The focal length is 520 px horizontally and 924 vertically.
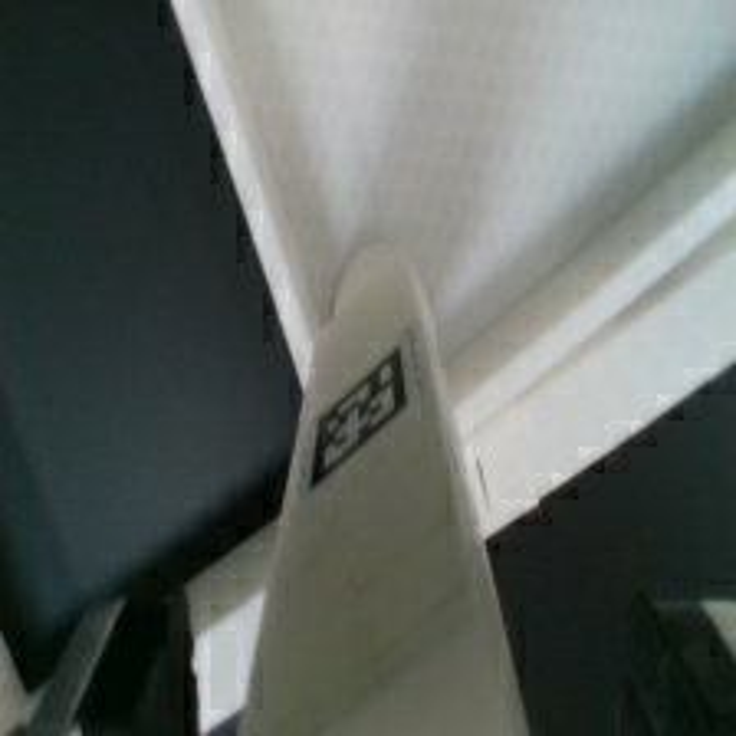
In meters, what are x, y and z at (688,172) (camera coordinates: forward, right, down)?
(0.176, 0.106, -0.036)

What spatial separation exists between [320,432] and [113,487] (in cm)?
13.3

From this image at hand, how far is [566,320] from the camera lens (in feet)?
0.53

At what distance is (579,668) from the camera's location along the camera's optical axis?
0.704ft

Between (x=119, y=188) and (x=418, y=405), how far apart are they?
0.13 metres

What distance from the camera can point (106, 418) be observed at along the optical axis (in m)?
0.19

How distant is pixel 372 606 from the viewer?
0.07m

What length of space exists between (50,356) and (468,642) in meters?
0.18

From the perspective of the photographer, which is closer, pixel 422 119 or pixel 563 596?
pixel 422 119

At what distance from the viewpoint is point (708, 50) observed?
0.566 feet

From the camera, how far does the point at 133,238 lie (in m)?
0.18

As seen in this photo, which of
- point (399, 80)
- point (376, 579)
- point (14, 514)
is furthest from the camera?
point (14, 514)

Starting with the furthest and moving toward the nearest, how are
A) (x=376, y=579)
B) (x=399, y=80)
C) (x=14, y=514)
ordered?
(x=14, y=514) → (x=399, y=80) → (x=376, y=579)

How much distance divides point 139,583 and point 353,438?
0.464 feet

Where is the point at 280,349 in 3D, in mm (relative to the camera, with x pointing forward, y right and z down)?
(188, -33, -3)

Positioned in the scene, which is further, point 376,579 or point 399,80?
point 399,80

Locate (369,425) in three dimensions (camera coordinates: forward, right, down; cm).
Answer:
(9.7, -0.1, 0.7)

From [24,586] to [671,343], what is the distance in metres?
0.24

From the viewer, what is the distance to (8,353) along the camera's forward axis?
0.609 ft

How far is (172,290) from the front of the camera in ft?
0.60

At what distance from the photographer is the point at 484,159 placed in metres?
0.18

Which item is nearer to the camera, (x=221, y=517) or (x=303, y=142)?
(x=303, y=142)

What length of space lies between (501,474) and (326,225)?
0.247 feet
